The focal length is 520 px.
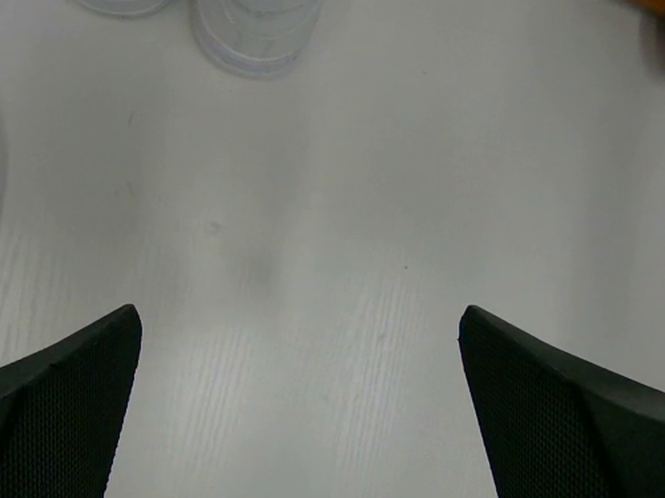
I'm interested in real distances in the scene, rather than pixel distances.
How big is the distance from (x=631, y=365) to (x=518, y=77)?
9.86 inches

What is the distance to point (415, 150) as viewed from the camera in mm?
373

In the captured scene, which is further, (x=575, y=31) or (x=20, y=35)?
(x=575, y=31)

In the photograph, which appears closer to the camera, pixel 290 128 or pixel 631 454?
pixel 631 454

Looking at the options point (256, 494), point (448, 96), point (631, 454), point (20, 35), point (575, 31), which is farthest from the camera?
point (575, 31)

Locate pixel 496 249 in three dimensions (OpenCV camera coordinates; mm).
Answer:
(122, 0, 394)

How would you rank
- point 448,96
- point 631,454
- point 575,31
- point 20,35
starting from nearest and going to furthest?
point 631,454 < point 20,35 < point 448,96 < point 575,31

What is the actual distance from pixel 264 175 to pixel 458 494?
10.84 inches

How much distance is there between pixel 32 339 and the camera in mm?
305

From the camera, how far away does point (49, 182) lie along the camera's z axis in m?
0.306

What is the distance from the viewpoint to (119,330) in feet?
0.426

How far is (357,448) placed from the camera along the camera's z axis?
366 millimetres

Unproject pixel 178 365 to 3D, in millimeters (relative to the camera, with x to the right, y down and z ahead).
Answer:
(-99, 75, 330)

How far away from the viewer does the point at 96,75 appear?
1.025ft

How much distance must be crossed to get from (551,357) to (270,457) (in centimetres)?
28.4

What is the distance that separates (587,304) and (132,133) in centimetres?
35.9

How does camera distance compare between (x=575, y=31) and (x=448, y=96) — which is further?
(x=575, y=31)

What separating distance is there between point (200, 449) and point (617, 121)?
40.0 cm

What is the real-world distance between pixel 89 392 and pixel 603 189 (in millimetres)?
415

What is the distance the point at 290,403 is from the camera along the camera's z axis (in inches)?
13.85

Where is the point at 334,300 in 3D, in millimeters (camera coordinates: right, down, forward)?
(1, 36, 359)

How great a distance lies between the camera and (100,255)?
315mm

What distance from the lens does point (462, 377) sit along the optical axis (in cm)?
38.8
